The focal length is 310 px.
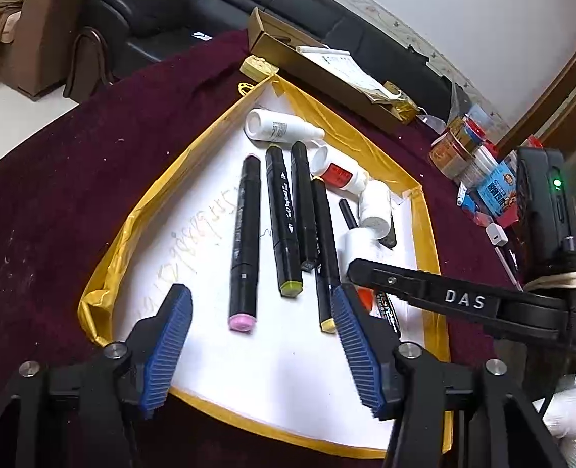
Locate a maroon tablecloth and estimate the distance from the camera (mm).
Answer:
[25, 192], 133 mm

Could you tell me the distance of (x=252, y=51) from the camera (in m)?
0.391

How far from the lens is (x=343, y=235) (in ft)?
0.913

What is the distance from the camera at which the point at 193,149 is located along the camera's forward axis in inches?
6.83

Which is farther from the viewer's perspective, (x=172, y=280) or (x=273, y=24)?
(x=273, y=24)

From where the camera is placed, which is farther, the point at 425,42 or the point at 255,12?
the point at 425,42

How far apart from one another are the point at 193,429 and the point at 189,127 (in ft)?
0.738

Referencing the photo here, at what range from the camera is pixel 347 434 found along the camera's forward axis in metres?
0.166

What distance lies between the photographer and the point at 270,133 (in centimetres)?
27.6

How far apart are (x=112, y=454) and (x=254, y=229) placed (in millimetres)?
171

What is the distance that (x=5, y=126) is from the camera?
0.800 m

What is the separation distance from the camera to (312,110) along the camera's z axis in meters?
0.334

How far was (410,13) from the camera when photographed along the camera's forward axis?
1344mm

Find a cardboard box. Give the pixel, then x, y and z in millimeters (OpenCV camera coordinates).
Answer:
(328, 75), at (67, -241, 434)

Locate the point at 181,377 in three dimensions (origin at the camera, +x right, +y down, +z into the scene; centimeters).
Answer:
(-5.1, 7.3, 13.7)

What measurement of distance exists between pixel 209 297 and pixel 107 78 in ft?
4.152

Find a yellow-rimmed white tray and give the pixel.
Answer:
(156, 202)

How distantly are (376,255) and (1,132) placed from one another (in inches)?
53.54

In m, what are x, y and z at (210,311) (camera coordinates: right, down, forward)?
(-0.042, 0.044, 0.167)

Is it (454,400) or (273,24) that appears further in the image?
(273,24)
